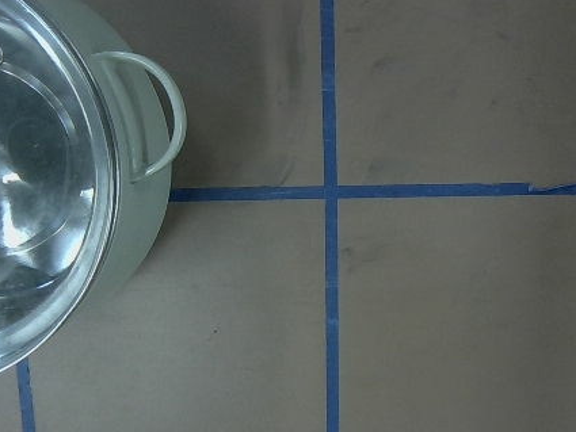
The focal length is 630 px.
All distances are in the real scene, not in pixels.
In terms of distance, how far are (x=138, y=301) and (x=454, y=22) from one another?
1.054 feet

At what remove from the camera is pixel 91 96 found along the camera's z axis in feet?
1.132

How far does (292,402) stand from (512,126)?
0.281m

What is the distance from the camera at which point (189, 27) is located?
46.6 cm

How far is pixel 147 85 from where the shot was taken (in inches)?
15.35

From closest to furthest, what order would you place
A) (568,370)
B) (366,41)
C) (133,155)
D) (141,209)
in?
1. (133,155)
2. (141,209)
3. (366,41)
4. (568,370)

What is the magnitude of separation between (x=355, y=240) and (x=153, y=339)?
0.178 m

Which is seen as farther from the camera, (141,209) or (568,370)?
(568,370)

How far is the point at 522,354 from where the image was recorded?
493 millimetres

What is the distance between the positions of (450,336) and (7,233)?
13.28 inches

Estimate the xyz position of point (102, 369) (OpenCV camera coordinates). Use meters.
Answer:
(-0.146, 0.122, 0.512)

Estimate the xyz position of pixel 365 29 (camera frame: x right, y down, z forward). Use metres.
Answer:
(0.057, -0.138, 0.459)

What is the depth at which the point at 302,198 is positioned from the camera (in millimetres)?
482

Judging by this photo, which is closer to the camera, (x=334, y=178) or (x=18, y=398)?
(x=334, y=178)

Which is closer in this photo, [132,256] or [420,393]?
[132,256]

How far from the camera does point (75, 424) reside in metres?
0.521

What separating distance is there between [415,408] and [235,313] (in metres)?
0.167

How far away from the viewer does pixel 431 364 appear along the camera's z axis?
498 millimetres

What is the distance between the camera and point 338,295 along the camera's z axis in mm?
493

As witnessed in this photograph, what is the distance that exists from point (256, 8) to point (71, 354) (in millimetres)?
303

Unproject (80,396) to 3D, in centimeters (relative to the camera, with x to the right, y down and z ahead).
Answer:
(-16.5, 14.4, 51.6)

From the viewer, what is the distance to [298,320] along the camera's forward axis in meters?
0.498

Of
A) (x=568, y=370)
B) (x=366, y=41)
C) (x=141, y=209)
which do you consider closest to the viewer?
(x=141, y=209)
